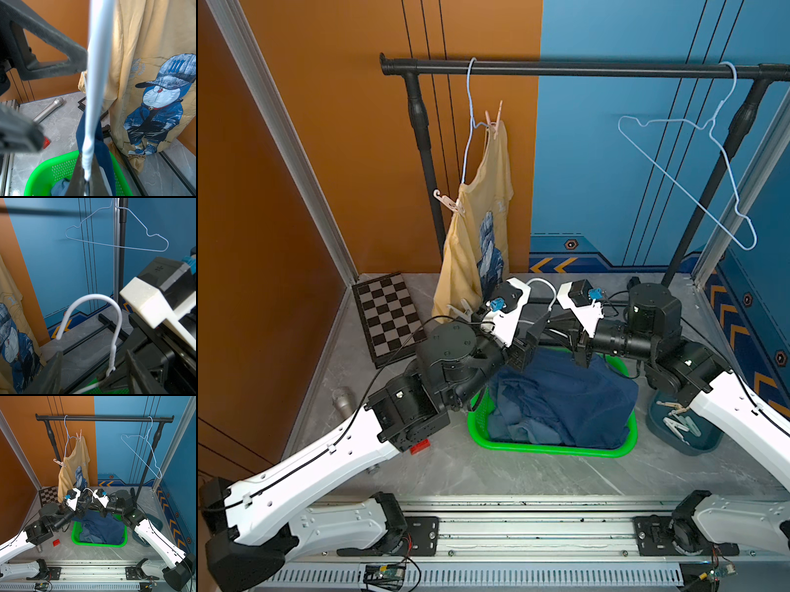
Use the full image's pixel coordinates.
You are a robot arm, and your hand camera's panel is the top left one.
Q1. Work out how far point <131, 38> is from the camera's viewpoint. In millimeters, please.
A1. 192 mm

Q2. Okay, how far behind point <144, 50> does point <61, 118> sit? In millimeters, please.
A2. 347 mm

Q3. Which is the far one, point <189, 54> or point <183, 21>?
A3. point <189, 54>

